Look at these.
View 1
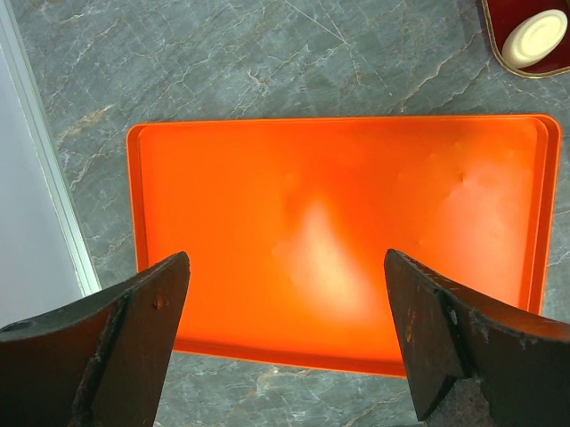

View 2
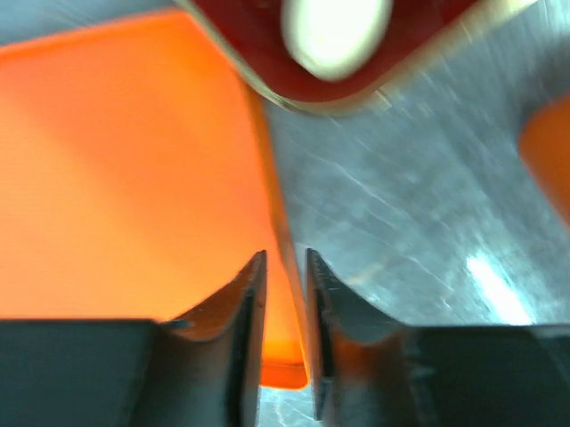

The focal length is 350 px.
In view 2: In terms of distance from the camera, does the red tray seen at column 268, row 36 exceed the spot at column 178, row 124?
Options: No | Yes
No
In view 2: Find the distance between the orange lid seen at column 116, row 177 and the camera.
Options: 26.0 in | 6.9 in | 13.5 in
6.9 in
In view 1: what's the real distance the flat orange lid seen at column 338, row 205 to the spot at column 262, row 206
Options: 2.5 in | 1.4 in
2.5 in
